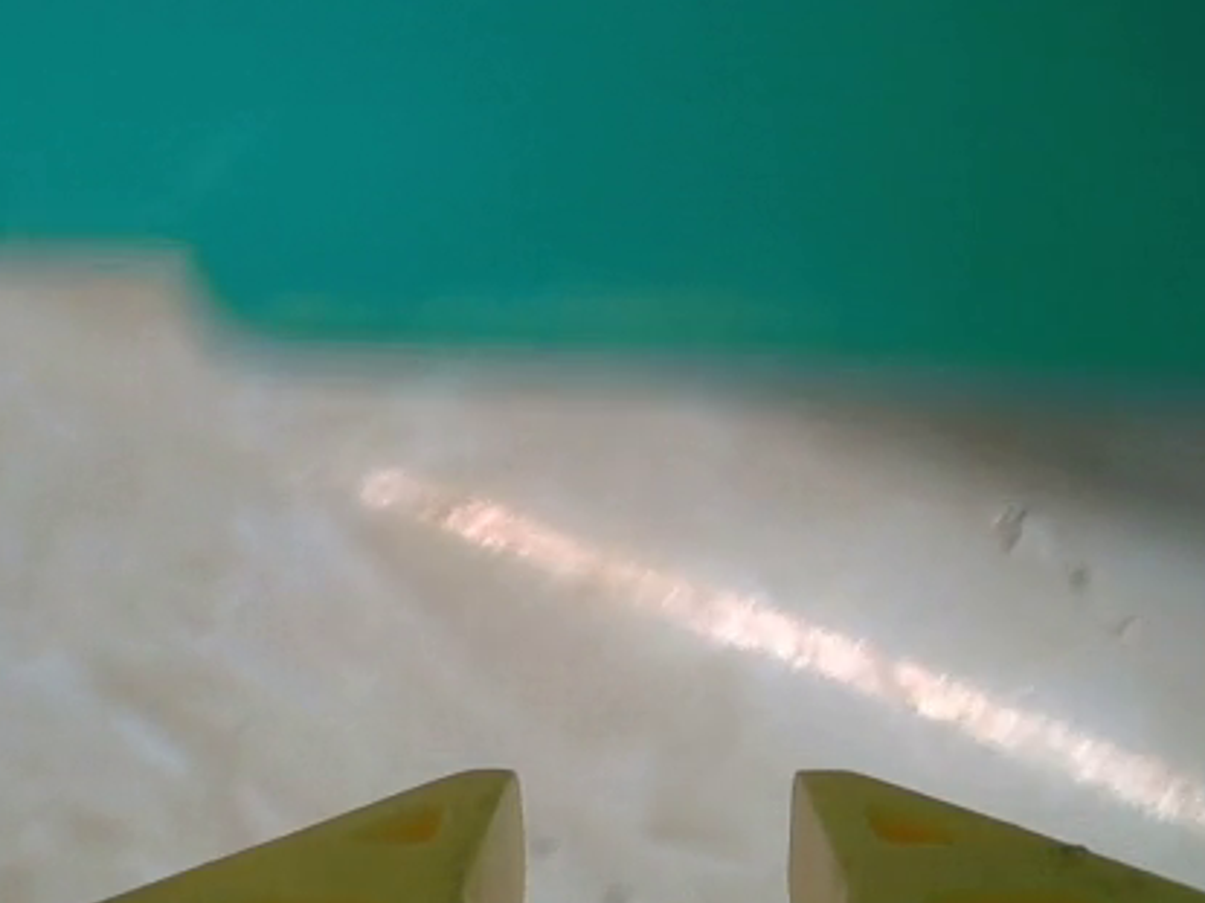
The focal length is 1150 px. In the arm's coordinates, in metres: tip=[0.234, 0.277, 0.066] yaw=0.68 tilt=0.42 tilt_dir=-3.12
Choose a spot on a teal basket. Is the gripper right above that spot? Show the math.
Teal basket: at (994, 33)
Going straight down, the gripper lands at: (803, 590)
Gap right in the picture ≈ 0.020 m
Gap up in the picture ≈ 0.068 m
Picture right, in the arm's axes = (cos(yaw), sin(yaw)) = (cos(0.68), sin(0.68)) = (0.778, 0.629)
Picture up, in the arm's axes = (-sin(yaw), cos(yaw)) = (-0.629, 0.778)
Move = gap right * picture right + gap up * picture up = 0.020 * (0.778, 0.629) + 0.068 * (-0.629, 0.778) = (-0.027, 0.065) m
Target = tip + move = (0.234, 0.277) + (-0.027, 0.065) = (0.207, 0.342) m
Length of the move = sqrt((-0.027)^2 + 0.065^2) = 0.070 m
Lined up (within 0.02 m)? 0.070 >= 0.02, so no
